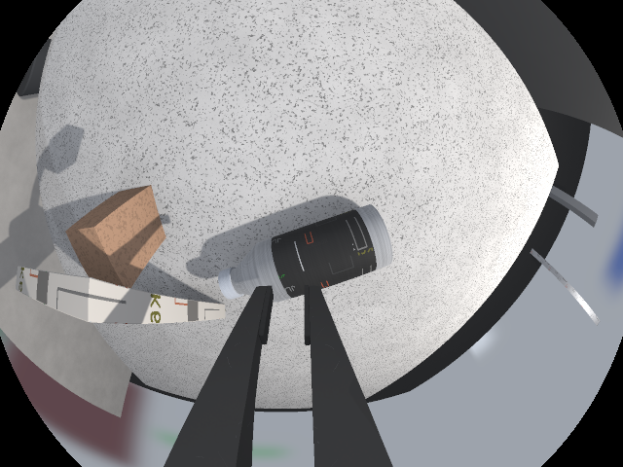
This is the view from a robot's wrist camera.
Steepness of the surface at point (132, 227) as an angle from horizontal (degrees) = 90
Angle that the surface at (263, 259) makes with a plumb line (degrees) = 29
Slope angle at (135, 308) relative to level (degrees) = 90
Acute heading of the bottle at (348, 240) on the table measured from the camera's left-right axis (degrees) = 17
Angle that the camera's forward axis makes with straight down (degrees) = 32
